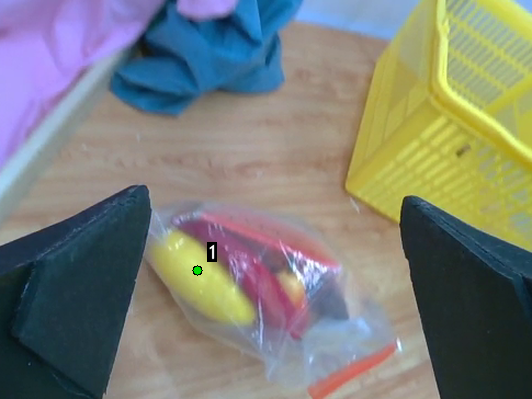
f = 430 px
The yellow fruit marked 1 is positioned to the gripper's left.
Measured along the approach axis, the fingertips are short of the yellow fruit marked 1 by 3.0 in.
